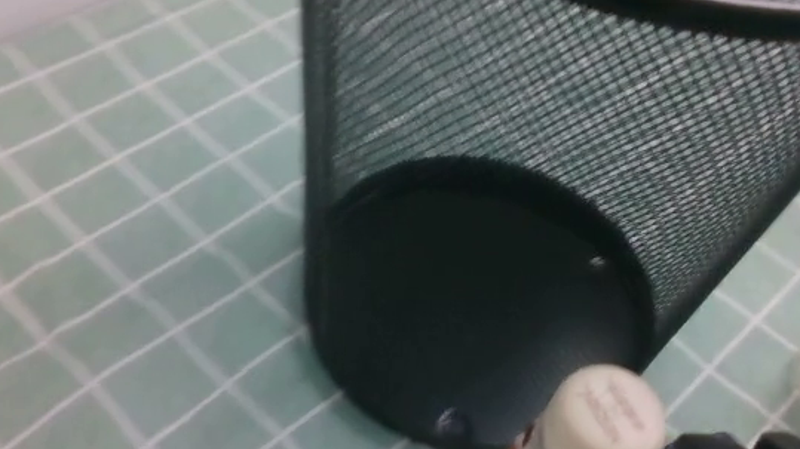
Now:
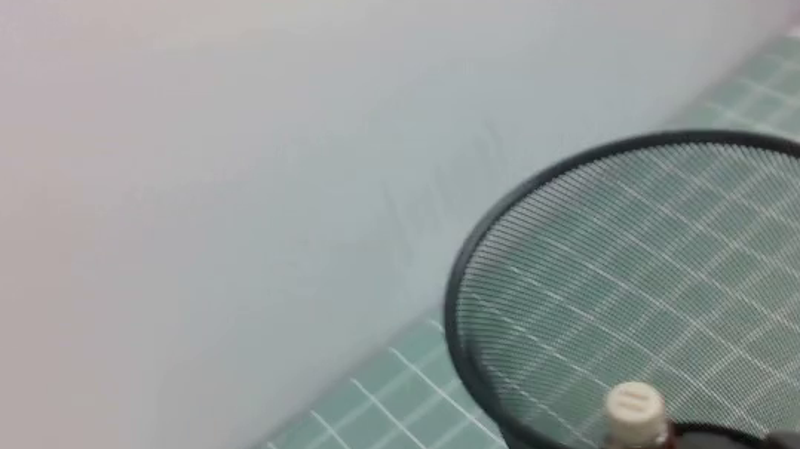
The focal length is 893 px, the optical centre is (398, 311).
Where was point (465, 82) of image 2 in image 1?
out of view
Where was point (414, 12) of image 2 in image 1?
out of view
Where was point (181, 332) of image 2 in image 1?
out of view
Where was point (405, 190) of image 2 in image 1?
out of view
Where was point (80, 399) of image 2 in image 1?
out of view
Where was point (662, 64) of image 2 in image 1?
out of view
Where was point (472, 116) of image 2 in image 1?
out of view
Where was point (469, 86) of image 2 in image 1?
out of view
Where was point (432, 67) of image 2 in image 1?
out of view
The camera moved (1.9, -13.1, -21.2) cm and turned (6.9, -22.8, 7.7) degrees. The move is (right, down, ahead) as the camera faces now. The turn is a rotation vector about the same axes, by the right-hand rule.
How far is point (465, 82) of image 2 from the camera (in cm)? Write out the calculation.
Match in image 1: out of view, so can't triangulate
Depth ≈ 72.9 cm
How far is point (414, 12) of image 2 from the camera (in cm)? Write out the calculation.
Match in image 1: out of view, so can't triangulate
Depth ≈ 66.2 cm
